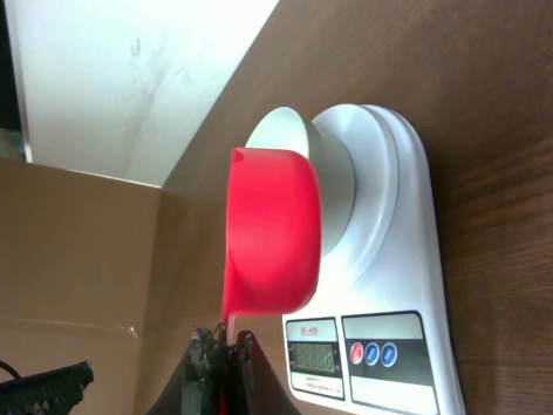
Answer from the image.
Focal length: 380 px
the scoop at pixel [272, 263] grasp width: 2.7 cm.
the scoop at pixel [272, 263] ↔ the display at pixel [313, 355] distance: 21.6 cm.
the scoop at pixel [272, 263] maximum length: 4.9 cm.
